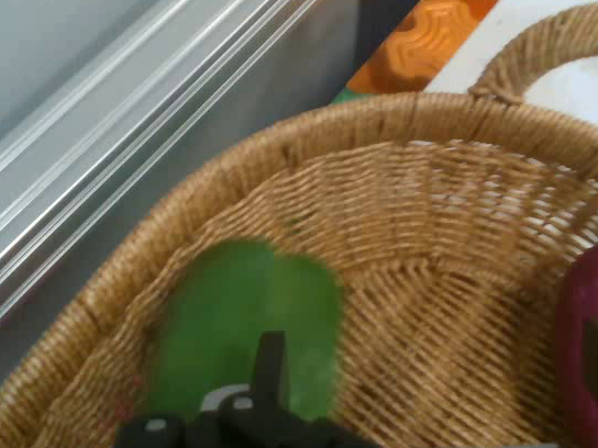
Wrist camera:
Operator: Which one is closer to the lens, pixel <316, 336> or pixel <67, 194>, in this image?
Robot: Pixel <316, 336>.
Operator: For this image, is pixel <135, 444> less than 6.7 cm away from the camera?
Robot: No.
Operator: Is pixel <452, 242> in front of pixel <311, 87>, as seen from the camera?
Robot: Yes.
